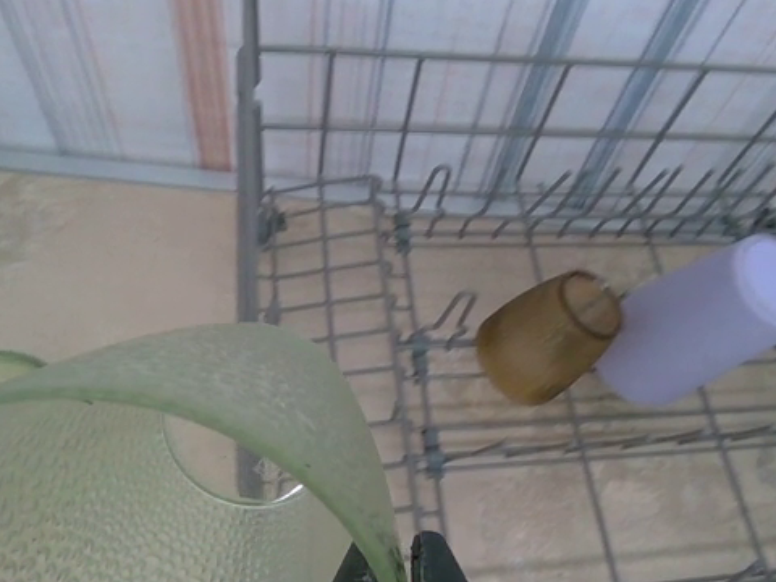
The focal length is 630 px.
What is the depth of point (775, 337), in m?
0.356
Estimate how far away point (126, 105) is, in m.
0.533
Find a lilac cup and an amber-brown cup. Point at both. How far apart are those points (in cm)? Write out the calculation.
Lilac cup: at (707, 319), depth ≈ 37.2 cm
Amber-brown cup: at (544, 335), depth ≈ 39.0 cm
Gap in the image plane ≈ 9.4 cm
Depth gap = 39.0 - 37.2 = 1.8 cm
Distance = √(gap in the image plane² + depth gap²) = √(9.4² + 1.8²) = 9.6 cm
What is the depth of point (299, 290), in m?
0.512
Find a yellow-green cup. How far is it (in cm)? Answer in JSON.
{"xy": [89, 526], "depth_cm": 13.2}
